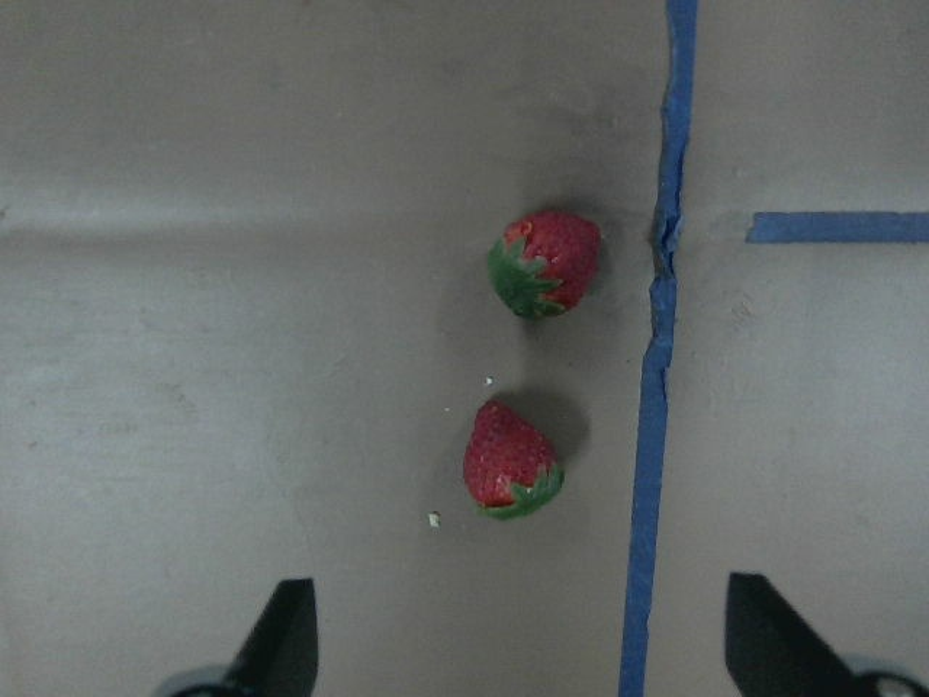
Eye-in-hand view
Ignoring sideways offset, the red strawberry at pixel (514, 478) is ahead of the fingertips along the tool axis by 2.0 inches.
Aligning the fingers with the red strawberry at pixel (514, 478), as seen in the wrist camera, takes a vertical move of 0.5 inches up.
